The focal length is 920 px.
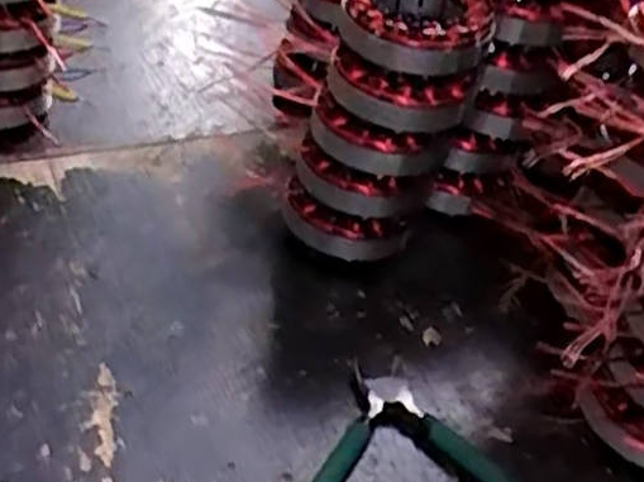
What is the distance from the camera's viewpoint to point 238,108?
0.71 meters

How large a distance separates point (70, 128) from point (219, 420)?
0.29 meters

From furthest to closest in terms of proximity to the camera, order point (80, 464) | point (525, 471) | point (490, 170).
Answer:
point (490, 170) > point (525, 471) > point (80, 464)

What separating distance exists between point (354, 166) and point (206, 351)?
0.14 metres

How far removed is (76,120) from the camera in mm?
667

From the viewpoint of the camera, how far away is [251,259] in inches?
23.02

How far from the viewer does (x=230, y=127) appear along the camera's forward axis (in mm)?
697

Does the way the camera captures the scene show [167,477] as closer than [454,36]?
Yes

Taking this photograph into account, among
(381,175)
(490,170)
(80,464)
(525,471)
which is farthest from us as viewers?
(490,170)

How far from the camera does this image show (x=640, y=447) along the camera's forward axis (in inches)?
18.45

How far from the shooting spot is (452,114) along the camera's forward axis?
20.94 inches

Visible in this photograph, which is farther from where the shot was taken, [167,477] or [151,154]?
[151,154]

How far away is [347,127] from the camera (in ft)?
1.77

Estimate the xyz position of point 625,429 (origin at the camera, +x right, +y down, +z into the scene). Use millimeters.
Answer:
(156, 97, 472)

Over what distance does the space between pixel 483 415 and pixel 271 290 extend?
0.15 meters

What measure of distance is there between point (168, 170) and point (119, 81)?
0.427 ft

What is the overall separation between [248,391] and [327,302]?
3.47 inches

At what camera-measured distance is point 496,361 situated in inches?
21.11

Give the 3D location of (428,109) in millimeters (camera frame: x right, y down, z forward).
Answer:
(60, -75, 522)

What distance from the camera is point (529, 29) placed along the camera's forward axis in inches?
22.17

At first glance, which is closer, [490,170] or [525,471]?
[525,471]

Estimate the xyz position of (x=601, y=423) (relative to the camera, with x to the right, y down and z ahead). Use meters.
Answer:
(0.144, 0.094, 0.472)

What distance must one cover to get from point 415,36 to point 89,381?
0.26 meters
